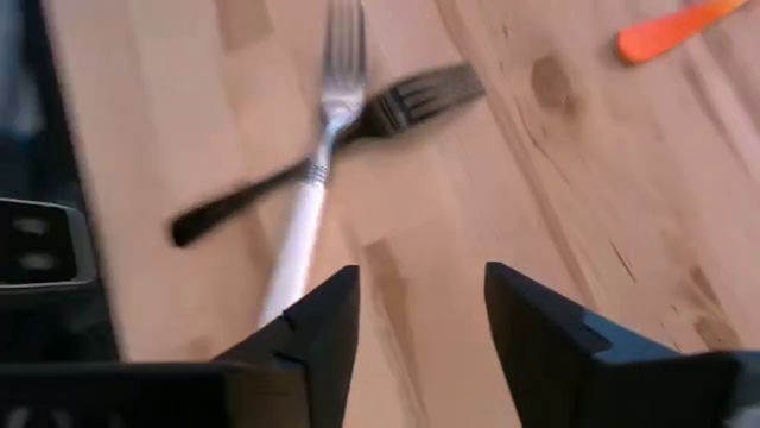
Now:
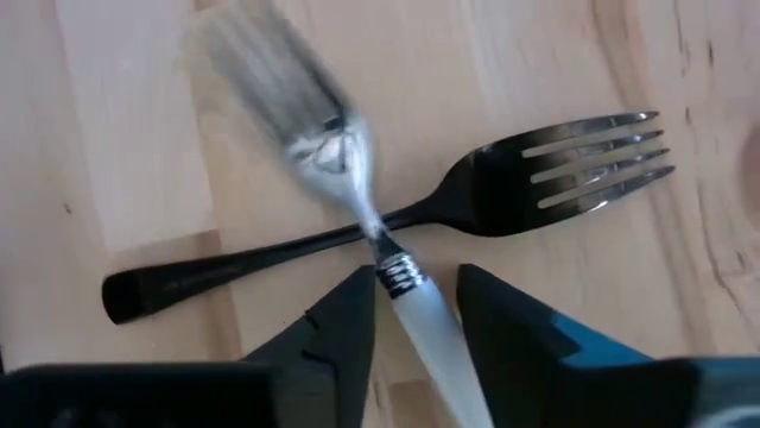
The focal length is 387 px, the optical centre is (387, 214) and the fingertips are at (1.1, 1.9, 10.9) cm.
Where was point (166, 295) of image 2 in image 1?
[208, 220]
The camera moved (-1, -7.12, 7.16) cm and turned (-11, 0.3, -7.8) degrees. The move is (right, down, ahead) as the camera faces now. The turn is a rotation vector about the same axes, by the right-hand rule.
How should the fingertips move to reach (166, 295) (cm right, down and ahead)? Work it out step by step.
Same point in image 1: (208, 220)
Lens distortion: small
With the camera's turn undone = (208, 220) rotated by (11, -0.3, 7.8) degrees = (208, 120)
Disparity in y = 120 − 295 = -175 px
Pixels from centre = 120 − 214 = -94 px
Depth = (focal length × move down − pixels from centre × move ahead) / disparity = (387 × (-7.12) − (-94) × 7.16) / (-175) = (-2755.44 − (-673.04)) / (-175) = -2082.4 / (-175) = 11.9 cm
Right of the camera = (x − centre x) × depth / focal length = (166 − 387) × 11.9 / 387 = -6.8 cm
Down from the camera = (y − centre y) × depth / focal length = (295 − 214) × 11.9 / 387 = 2.5 cm
Offset = (right, down, depth) − fingertips = (-6.8, 2.5, 11.9) − (1.1, 1.9, 10.9) = (-7.9, 0.6, 1.0) cm
If I closed now, would that point be between the fingertips? no
